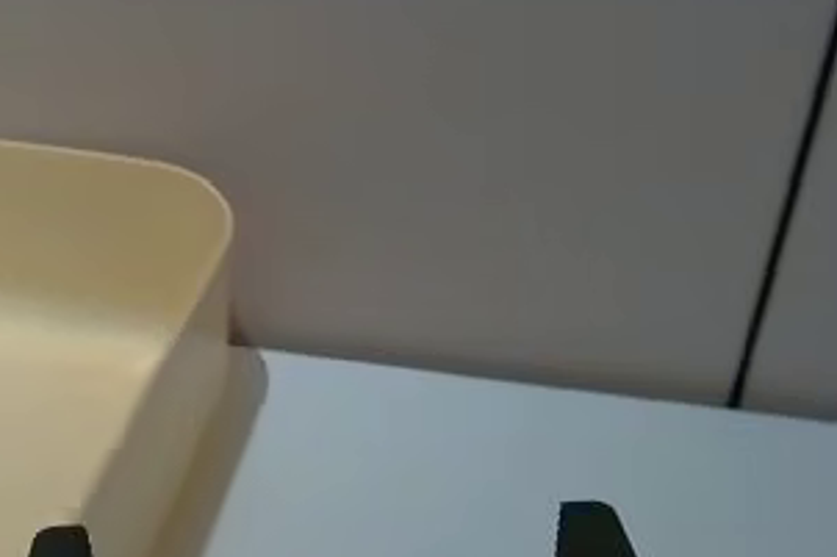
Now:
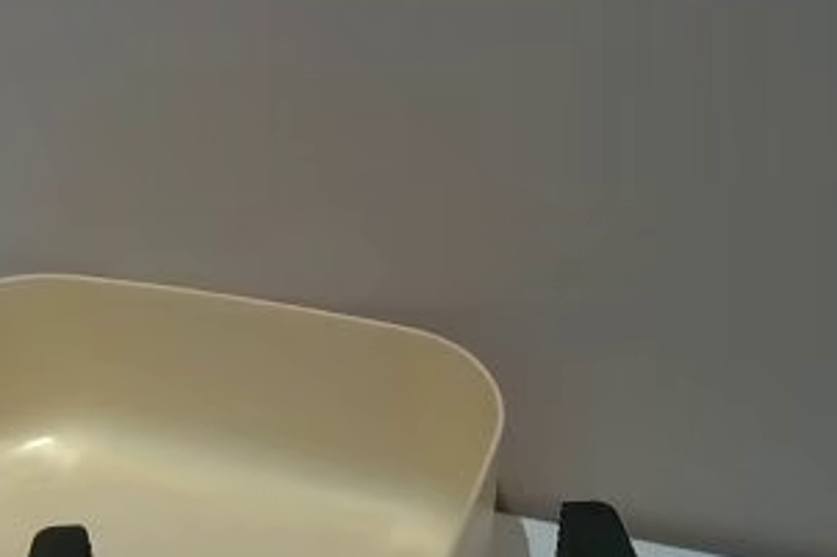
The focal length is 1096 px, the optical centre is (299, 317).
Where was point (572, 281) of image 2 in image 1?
[293, 100]
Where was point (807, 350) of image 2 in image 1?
[504, 158]
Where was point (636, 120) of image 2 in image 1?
out of view
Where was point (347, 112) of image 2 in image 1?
out of view
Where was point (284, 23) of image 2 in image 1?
out of view
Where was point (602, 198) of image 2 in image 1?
[316, 13]
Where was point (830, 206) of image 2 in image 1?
[513, 12]
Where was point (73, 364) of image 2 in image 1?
out of view
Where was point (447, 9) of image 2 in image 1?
out of view
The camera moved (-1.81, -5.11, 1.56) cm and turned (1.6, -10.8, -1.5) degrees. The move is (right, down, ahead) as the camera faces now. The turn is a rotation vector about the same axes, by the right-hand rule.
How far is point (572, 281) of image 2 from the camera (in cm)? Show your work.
Same point in image 1: (293, 100)
Lens distortion: small
Without the rotation = (293, 100) rotated by (-1.6, 10.8, 1.5) degrees = (507, 131)
Shift in y = 131 - 281 = -150 px
Pixels from centre = 131 - 317 = -186 px
Depth = (focal length * move down - pixels from centre * move ahead) / shift = (1096 * (-5.11) - (-186) * 1.56) / (-150) = (-5600.56 - (-290.16)) / (-150) = -5310.4 / (-150) = 35.4 cm
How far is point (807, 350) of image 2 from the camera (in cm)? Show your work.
Same point in image 1: (504, 158)
Lens distortion: small
Without the rotation = (504, 158) rotated by (-1.6, 10.8, 1.5) degrees = (731, 190)
Shift in y = 190 - 350 = -160 px
Pixels from centre = 190 - 317 = -127 px
Depth = (focal length * move down - pixels from centre * move ahead) / shift = (1096 * (-5.11) - (-127) * 1.56) / (-160) = (-5600.56 - (-198.12)) / (-160) = -5402.44 / (-160) = 33.8 cm
